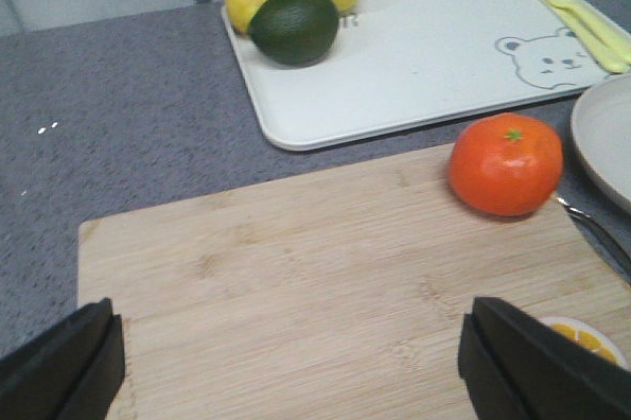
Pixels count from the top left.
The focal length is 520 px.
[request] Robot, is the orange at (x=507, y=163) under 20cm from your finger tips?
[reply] No
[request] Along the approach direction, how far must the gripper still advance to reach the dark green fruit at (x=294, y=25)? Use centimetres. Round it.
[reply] Approximately 41cm
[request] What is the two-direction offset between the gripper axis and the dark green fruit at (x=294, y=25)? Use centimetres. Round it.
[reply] 1cm to the right, then 6cm up
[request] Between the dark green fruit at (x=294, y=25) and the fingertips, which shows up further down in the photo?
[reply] The fingertips
